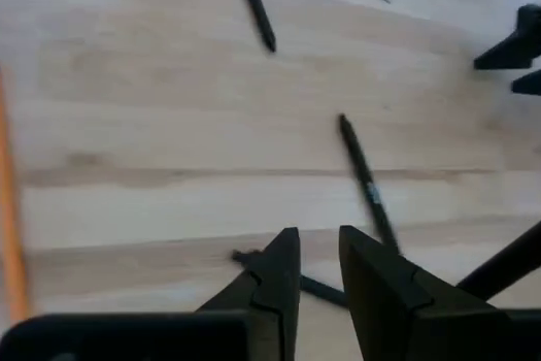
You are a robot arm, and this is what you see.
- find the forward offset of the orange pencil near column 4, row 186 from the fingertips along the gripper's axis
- 79 mm
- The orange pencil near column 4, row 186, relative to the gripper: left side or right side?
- left
